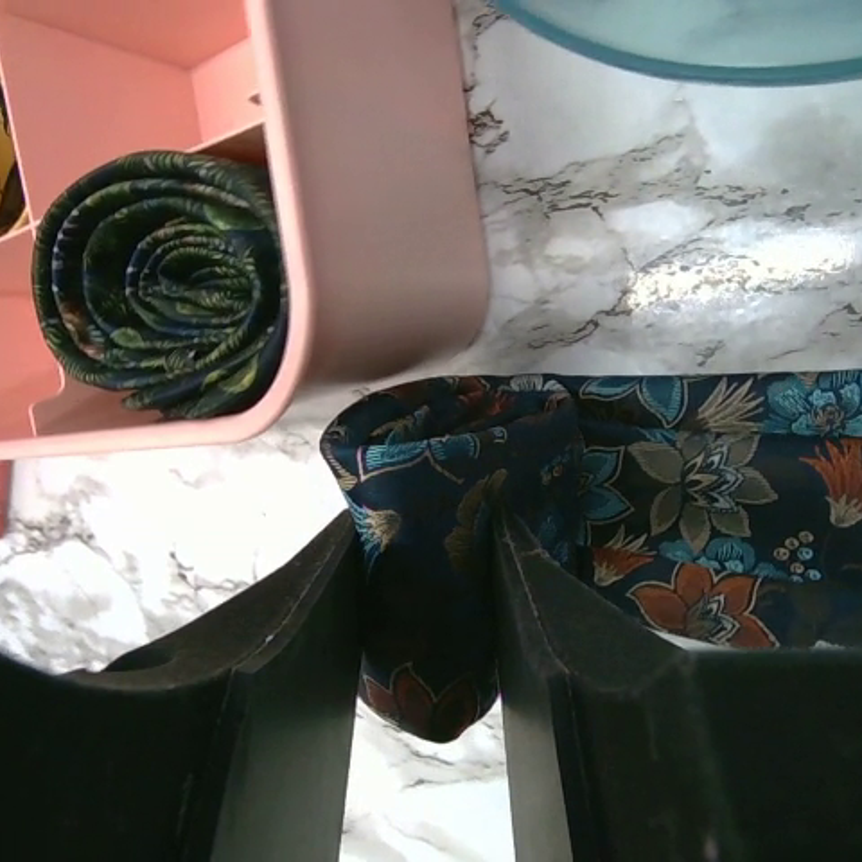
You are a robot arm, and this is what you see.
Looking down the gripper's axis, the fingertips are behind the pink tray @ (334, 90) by 0.06 m.
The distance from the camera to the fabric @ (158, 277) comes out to 0.20 m.
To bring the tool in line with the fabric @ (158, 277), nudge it left.
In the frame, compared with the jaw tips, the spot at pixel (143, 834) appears lower.
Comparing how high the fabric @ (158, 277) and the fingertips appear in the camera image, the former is higher.
